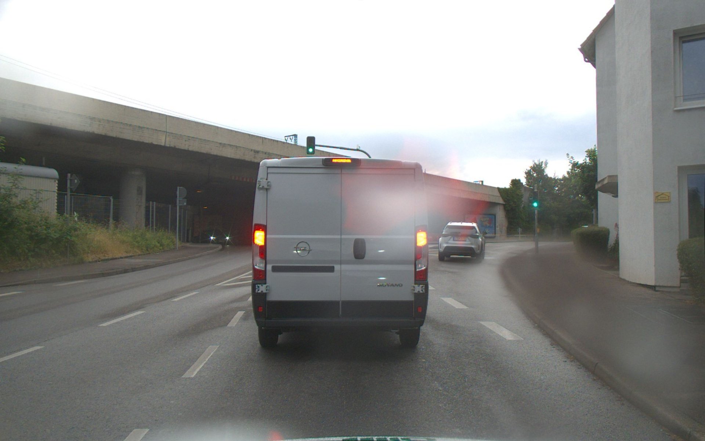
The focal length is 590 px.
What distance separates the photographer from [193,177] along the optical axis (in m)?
41.9

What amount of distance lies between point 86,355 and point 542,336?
5.89 metres

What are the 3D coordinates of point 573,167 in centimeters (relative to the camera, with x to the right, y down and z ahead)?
(1218, -269, 3351)

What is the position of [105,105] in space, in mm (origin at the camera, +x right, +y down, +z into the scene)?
(-13515, -5675, 31709)

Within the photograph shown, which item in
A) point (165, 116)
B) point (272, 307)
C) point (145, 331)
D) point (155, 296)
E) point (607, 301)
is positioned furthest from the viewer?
point (165, 116)

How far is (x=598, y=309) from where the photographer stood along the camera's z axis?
9742 millimetres

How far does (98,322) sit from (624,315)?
8241 mm

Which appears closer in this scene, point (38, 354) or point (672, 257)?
point (38, 354)

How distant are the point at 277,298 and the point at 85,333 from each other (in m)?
3.45

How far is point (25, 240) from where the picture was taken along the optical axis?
1807 centimetres

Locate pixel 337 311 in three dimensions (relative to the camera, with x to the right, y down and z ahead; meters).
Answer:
(-0.23, 1.01, 6.61)

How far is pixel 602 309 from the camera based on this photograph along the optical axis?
9.77 metres

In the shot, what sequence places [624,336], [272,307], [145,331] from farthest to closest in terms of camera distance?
[145,331] > [624,336] > [272,307]

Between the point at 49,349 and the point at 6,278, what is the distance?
10.4m

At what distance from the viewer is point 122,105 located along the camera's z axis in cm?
3267

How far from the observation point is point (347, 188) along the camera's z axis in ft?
21.9

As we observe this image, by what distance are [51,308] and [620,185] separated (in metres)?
13.3

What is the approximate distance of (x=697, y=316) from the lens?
8.80 meters

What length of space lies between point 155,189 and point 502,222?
1604 inches

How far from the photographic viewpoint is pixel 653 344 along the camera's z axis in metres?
7.04

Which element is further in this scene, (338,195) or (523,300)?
(523,300)

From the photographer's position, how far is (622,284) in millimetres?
13327

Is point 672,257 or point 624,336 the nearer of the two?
point 624,336
